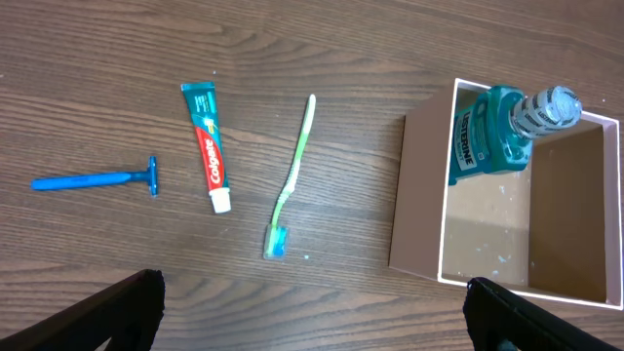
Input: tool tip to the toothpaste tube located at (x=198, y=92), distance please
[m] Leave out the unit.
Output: 0.302
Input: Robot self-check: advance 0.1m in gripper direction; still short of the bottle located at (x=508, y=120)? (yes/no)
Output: Yes.
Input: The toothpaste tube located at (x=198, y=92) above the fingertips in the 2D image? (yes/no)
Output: Yes.
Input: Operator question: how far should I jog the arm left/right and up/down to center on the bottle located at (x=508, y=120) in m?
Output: right by 0.158; up by 0.001
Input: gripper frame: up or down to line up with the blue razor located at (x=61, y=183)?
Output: down
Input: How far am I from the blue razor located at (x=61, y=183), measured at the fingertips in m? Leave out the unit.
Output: 0.316
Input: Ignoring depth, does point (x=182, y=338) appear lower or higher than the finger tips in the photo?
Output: Lower.
